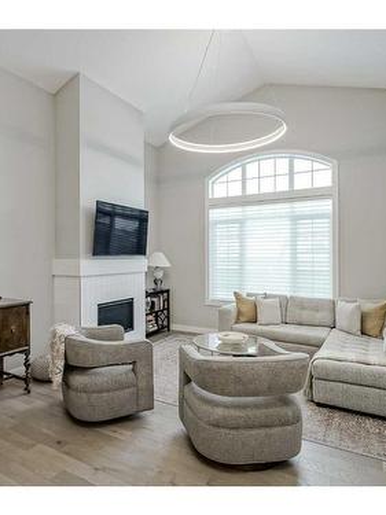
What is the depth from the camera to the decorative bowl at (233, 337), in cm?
320.9
